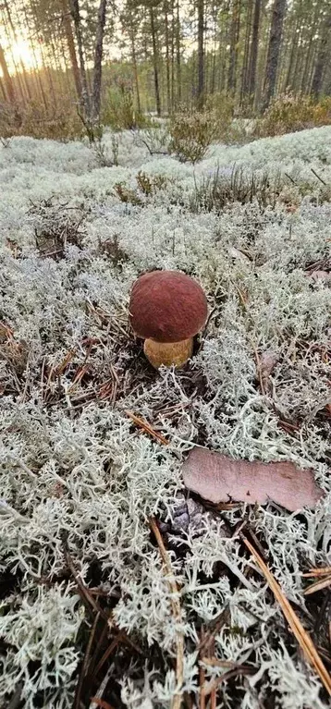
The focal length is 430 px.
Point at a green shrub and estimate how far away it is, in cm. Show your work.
Location: (192, 134)
Edge pixels: (177, 157), (206, 110)
Apparent size = sqrt((206 - 177)^2 + (157 - 110)^2) = 55 px
Actual size ≈ 37.5 cm
Distance from the camera = focal length * actual size / apparent size = 430 * 37.5 / 55 = 293.2 cm
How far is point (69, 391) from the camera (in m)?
0.93
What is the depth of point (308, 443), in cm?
78.0
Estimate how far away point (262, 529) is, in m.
0.69
